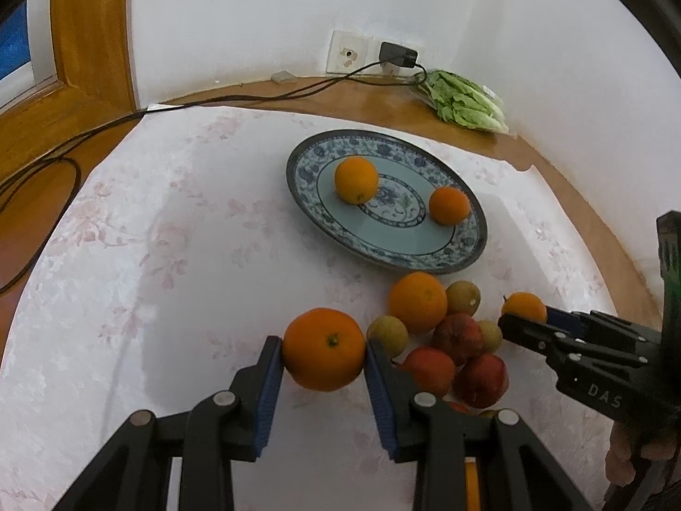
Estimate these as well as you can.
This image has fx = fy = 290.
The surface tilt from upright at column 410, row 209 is 89°.
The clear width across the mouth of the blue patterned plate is 16 cm.
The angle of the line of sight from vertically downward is 41°.
